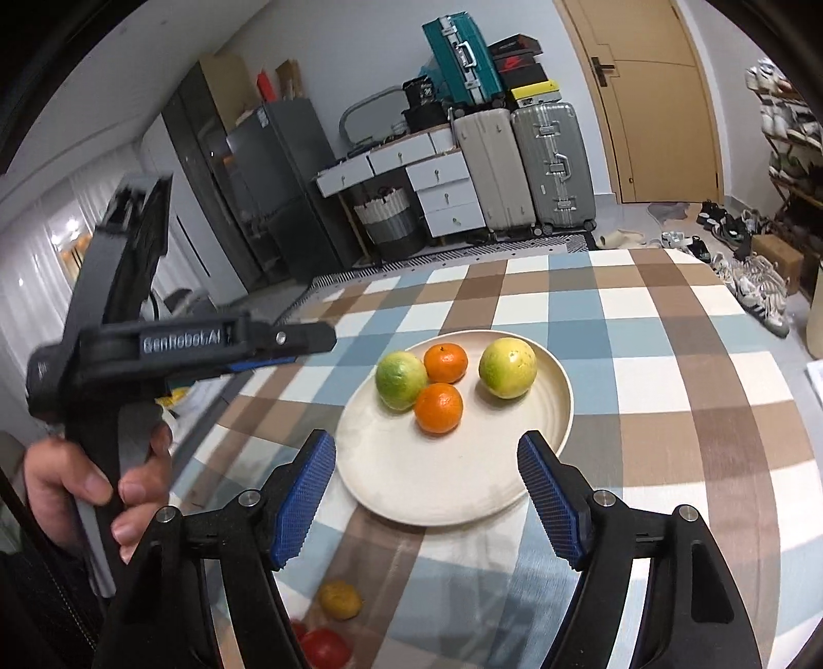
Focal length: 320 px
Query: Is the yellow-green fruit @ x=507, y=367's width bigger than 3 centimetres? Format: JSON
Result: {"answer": true}
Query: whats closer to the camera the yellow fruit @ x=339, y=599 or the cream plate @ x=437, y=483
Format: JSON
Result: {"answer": "yellow fruit"}
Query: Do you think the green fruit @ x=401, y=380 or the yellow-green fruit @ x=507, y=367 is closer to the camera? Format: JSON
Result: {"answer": "yellow-green fruit"}
